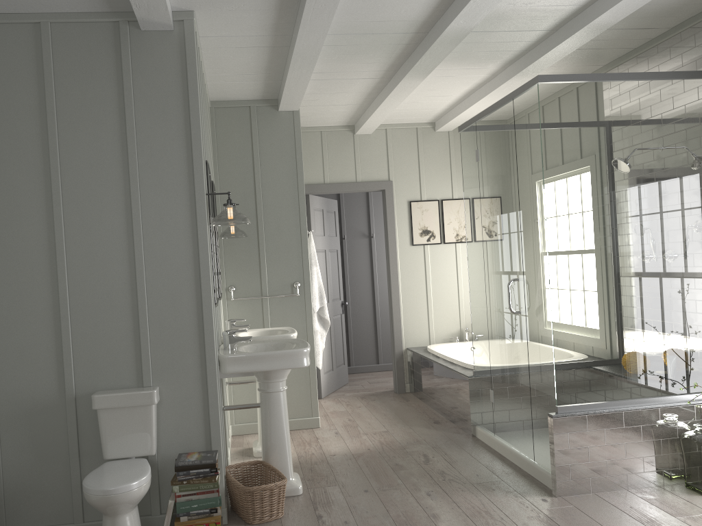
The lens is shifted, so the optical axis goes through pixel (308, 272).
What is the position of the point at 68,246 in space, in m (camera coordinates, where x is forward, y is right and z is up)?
(3.19, -1.26, 0.14)

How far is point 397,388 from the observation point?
6247 mm

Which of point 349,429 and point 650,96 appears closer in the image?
point 650,96

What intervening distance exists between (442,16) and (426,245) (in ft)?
9.98

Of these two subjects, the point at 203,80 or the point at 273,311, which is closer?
the point at 203,80

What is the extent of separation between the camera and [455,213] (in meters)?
6.31

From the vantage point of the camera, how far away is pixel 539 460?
3.66 m

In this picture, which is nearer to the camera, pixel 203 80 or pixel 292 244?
pixel 203 80

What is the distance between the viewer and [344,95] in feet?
16.7

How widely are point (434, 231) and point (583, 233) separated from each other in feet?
9.43

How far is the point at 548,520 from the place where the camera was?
3.10 meters

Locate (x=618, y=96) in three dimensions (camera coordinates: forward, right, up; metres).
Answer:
(3.45, 1.77, 1.00)

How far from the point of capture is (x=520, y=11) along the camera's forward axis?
3542 mm

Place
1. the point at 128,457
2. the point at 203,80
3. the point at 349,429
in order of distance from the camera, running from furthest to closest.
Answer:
the point at 349,429 → the point at 203,80 → the point at 128,457

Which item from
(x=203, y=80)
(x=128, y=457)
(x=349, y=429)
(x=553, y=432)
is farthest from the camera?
(x=349, y=429)

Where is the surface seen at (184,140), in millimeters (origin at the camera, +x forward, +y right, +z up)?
(3260, -669, 713)

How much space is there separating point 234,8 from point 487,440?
3.33 m

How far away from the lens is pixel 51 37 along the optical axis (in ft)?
10.4

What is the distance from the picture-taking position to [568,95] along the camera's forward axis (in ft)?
11.2

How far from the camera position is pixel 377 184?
620cm

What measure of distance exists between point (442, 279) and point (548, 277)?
9.49ft

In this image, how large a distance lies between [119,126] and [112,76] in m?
0.27

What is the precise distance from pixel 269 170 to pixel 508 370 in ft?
8.12
